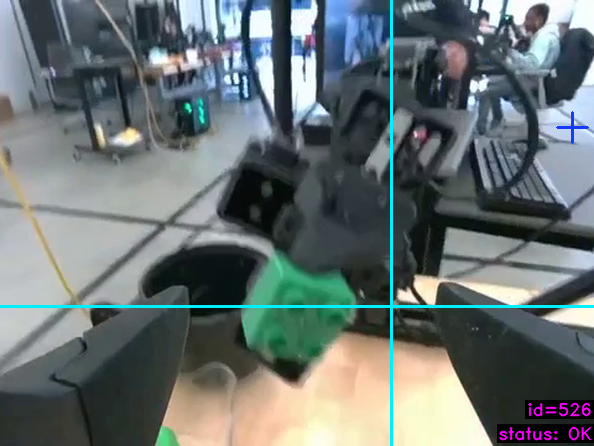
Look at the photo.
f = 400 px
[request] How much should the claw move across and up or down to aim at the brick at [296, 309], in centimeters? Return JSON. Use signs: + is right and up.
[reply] {"right_cm": -0.2, "up_cm": -2.3}
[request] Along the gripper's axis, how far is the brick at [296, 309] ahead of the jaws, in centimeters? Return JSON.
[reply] {"estimate_cm": 3.1}
